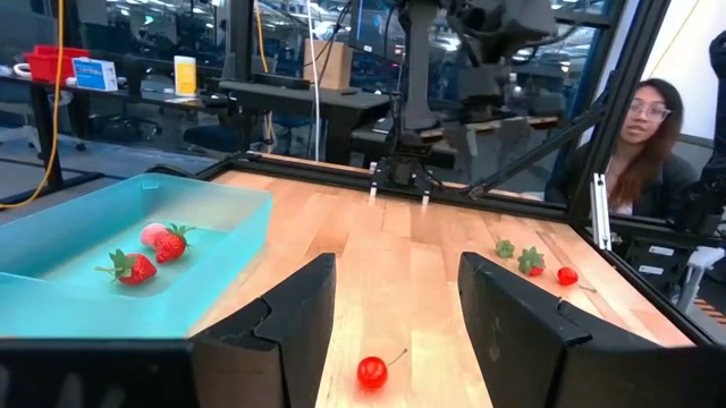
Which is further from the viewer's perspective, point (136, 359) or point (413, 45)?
point (413, 45)

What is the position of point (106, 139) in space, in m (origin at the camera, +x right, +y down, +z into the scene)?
(-2.643, -0.693, 3.692)

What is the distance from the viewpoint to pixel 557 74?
10.778ft

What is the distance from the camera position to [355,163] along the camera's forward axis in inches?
45.74

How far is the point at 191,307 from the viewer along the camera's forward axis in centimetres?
32.1

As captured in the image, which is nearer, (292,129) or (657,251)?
(657,251)

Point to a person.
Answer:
(641, 135)

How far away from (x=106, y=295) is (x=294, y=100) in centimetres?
92.7

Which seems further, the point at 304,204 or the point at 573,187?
the point at 573,187

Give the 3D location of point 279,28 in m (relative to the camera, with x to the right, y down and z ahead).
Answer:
(-0.808, -1.668, 3.396)

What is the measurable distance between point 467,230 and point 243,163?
19.65 inches

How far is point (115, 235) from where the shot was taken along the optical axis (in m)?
0.465

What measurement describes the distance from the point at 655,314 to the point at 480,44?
1.375ft

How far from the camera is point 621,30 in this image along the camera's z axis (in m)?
2.922

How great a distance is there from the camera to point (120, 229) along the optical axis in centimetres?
47.6

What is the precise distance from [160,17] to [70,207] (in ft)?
12.735

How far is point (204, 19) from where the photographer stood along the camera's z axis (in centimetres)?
344.9

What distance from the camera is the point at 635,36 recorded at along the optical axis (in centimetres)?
62.3
